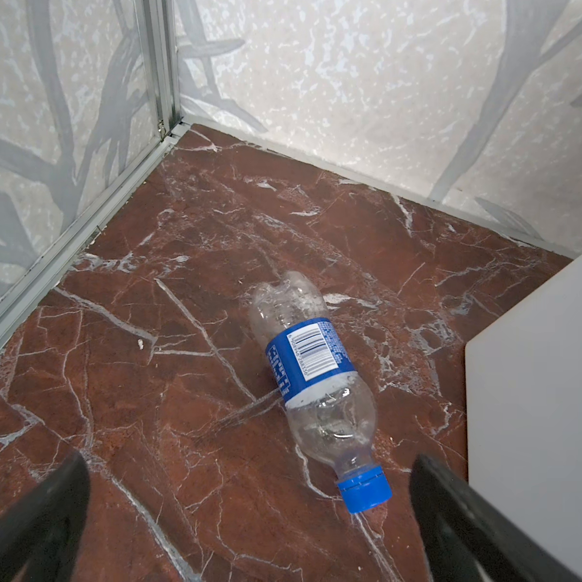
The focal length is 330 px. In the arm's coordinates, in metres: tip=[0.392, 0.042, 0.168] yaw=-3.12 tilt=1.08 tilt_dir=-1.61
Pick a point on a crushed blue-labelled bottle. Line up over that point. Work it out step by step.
Crushed blue-labelled bottle: pixel (325, 391)
Going straight down, the gripper lands at: (221, 512)
Error right in the image ≈ 0.062 m
Error up in the image ≈ 0.060 m
Image right, in the arm's axes = (cos(yaw), sin(yaw)) = (cos(-3.12), sin(-3.12)) = (-1.000, -0.022)
Image up, in the arm's axes = (-sin(yaw), cos(yaw)) = (0.022, -1.000)
Move = error right × image right + error up × image up = 0.062 × (-1.000, -0.022) + 0.060 × (0.022, -1.000) = (-0.061, -0.061) m
Goal = tip + move = (0.392, 0.042) + (-0.061, -0.061) = (0.331, -0.019) m
Length of the move = √((-0.061)² + (-0.061)²) = 0.086 m
Lined up before moving (within 0.02 m)? 0.086 ≥ 0.02, so no
